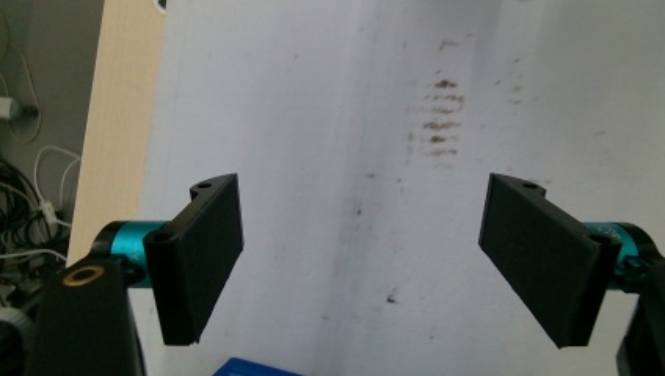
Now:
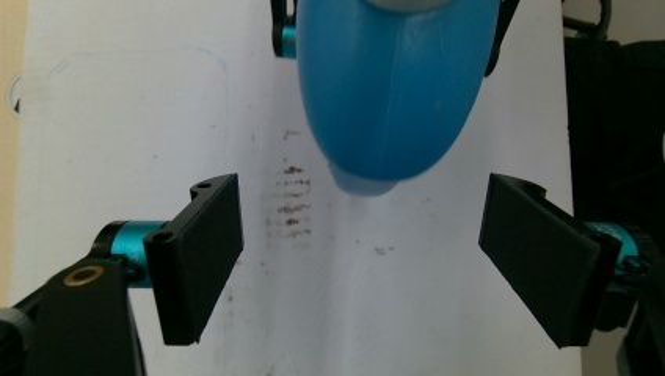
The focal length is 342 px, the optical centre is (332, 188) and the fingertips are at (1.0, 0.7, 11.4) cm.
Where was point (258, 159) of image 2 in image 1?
[407, 68]
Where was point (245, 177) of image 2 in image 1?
[389, 87]
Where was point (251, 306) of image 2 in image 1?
[381, 223]
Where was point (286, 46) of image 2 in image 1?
out of view
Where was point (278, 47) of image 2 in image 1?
out of view
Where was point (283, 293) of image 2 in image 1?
[417, 214]
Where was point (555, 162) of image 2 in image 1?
out of view
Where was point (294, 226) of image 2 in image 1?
[439, 144]
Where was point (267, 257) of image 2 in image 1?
[405, 174]
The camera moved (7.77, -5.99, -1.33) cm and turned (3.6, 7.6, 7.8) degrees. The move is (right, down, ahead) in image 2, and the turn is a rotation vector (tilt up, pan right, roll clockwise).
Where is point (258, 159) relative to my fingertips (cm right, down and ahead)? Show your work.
Match in image 1: (407, 68)
Lens distortion: small
Corrected for the turn = (407, 68) rotated by (-3.6, -7.6, -7.8) degrees = (345, 88)
Parallax in x = 345 − 258 = 87 px
Pixels from centre = 345 − 332 = 13 px
Depth = (focal length × move right − pixels from centre × move ahead) ÷ parallax = (342 × 7.77 − 13 × (-1.33)) ÷ 87 = (2657.34 − (-17.29)) ÷ 87 = 2674.63 ÷ 87 = 30.7 cm
Right of the camera = (x − centre x) × depth ÷ focal length = (258 − 332) × 30.7 ÷ 342 = -6.6 cm
Down from the camera = (y − centre y) × depth ÷ focal length = (159 − 188) × 30.7 ÷ 342 = -2.6 cm
Offset = (right, down, depth) − fingertips = (-6.6, -2.6, 30.7) − (1.0, 0.7, 11.4) = (-7.6, -3.3, 19.3) cm
Between the fingers? no
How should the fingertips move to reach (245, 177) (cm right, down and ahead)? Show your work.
Match in image 1: (389, 87)
Lens distortion: small
Corrected for the turn = (389, 87) rotated by (-3.6, -7.6, -7.8) degrees = (330, 107)
Parallax in x = 330 − 245 = 85 px
Pixels from centre = 330 − 332 = -2 px
Depth = (focal length × move right − pixels from centre × move ahead) ÷ parallax = (342 × 7.77 − (-2) × (-1.33)) ÷ 85 = (2657.34 − 2.66) ÷ 85 = 2654.68 ÷ 85 = 31.2 cm
Right of the camera = (x − centre x) × depth ÷ focal length = (245 − 332) × 31.2 ÷ 342 = -7.9 cm
Down from the camera = (y − centre y) × depth ÷ focal length = (177 − 188) × 31.2 ÷ 342 = -1.0 cm
Offset = (right, down, depth) − fingertips = (-7.9, -1.0, 31.2) − (1.0, 0.7, 11.4) = (-8.9, -1.7, 19.8) cm
Between the fingers? no
